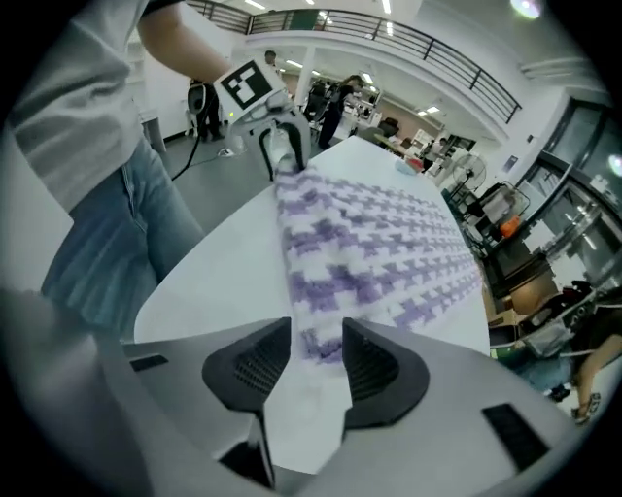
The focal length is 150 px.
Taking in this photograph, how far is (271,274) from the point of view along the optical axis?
164mm

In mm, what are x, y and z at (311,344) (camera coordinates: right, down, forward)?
(1, 90, 125)

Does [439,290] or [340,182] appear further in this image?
[340,182]

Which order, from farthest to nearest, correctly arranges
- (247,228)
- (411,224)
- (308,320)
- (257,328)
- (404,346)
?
1. (411,224)
2. (247,228)
3. (308,320)
4. (257,328)
5. (404,346)

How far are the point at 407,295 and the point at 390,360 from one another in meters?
0.154

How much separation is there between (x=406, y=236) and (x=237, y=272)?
0.284m

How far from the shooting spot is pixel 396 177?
1.406 ft

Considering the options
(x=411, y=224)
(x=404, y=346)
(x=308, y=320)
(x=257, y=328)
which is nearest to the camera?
(x=404, y=346)

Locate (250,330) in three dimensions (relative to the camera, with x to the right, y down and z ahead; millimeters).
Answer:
(-36, 50, 80)

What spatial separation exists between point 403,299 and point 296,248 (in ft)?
0.511

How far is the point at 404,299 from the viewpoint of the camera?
0.173 meters

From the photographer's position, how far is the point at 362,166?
39.8 cm

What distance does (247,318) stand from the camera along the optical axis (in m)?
0.131

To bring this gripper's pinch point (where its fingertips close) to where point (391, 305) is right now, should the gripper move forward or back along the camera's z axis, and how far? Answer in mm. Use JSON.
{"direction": "forward", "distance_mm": 57}

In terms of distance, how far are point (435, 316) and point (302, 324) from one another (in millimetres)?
197

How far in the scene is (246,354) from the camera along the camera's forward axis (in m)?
0.062

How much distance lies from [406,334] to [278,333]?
79mm

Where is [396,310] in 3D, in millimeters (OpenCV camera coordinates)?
(107, 77, 162)

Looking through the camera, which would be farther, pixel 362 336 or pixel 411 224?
pixel 411 224

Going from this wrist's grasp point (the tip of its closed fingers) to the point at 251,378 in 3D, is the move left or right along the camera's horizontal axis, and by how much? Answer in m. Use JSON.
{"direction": "left", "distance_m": 0.026}

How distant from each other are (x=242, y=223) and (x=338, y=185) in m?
0.204

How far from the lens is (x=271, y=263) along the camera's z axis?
170mm

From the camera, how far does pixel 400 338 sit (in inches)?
2.63

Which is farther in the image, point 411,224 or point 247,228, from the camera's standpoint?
point 411,224

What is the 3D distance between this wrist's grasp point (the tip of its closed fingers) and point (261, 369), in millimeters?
45

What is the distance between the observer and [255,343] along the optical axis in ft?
0.224

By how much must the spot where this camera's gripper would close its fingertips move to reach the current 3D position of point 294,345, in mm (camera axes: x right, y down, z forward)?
(-7, 38, 18)
